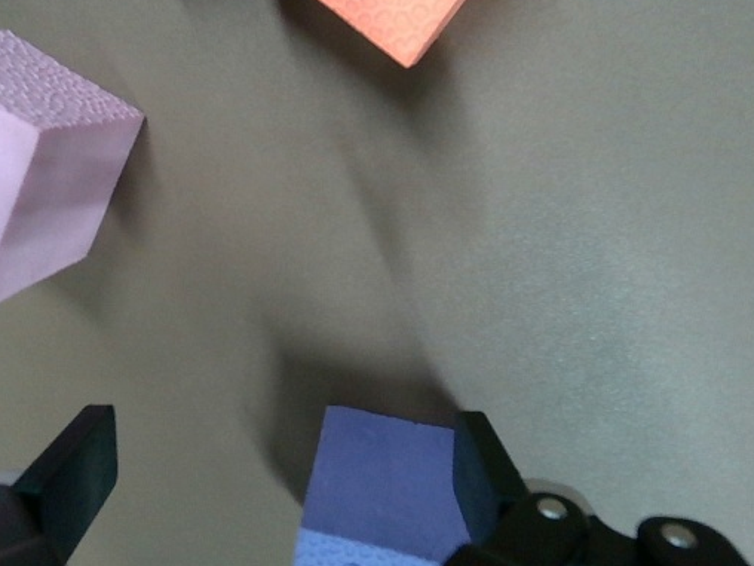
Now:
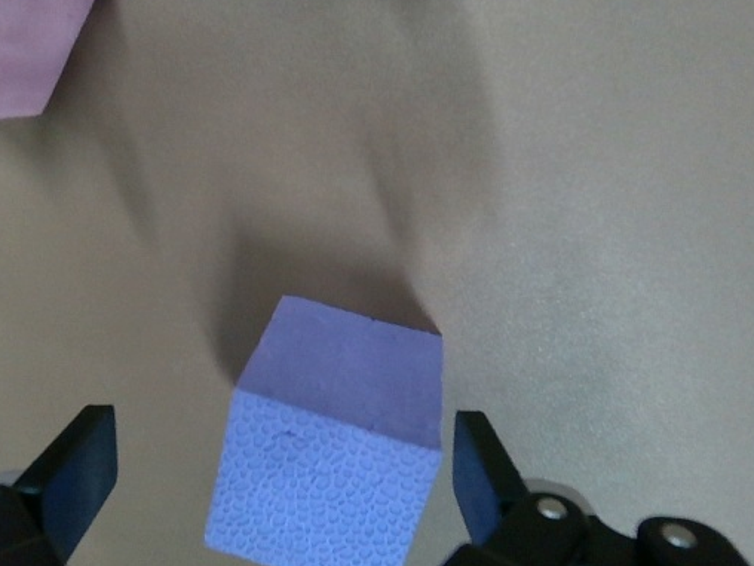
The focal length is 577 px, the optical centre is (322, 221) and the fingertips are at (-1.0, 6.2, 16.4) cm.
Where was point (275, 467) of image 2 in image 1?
out of view
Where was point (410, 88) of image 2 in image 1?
[432, 212]
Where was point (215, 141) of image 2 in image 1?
[252, 270]
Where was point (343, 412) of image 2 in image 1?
[402, 541]
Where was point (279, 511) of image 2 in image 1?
out of view
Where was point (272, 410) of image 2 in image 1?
[336, 545]
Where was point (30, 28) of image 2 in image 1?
[76, 195]
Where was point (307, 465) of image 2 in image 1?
out of view
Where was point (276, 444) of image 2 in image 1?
out of view
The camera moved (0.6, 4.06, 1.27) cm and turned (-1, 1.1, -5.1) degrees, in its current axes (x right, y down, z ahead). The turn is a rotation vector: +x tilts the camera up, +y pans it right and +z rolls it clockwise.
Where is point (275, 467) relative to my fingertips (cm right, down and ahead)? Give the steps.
In image 1: out of view, so can't triangulate
Depth by eye ≈ 16.1 cm
Right of the camera = (x − centre x) × depth / focal length = (275 − 322) × 16.1 / 577 = -1.3 cm
Down from the camera = (y − centre y) × depth / focal length = (467 − 221) × 16.1 / 577 = 6.9 cm
Offset = (right, down, depth) − fingertips = (-1.3, 6.9, 16.1) − (-1.0, 6.2, 16.4) = (-0.3, 0.7, -0.3) cm
Between the fingers? yes
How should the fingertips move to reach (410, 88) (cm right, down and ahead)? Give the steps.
In image 1: (432, 212)
Lens distortion: small
Without the rotation = (432, 212) rotated by (1, -1.1, 5.1) degrees = (421, 211)
Disparity in y = 211 − 88 = 123 px
Pixels from centre = 211 − 221 = -10 px
Depth = (focal length × move down − pixels from centre × move ahead) / disparity = (577 × 4.06 − (-10) × 1.27) / 123 = (2342.62 − (-12.7)) / 123 = 2355.32 / 123 = 19.1 cm
Right of the camera = (x − centre x) × depth / focal length = (410 − 322) × 19.1 / 577 = 2.9 cm
Down from the camera = (y − centre y) × depth / focal length = (88 − 221) × 19.1 / 577 = -4.4 cm
Offset = (right, down, depth) − fingertips = (2.9, -4.4, 19.1) − (-1.0, 6.2, 16.4) = (3.9, -10.6, 2.7) cm
Between the fingers? no
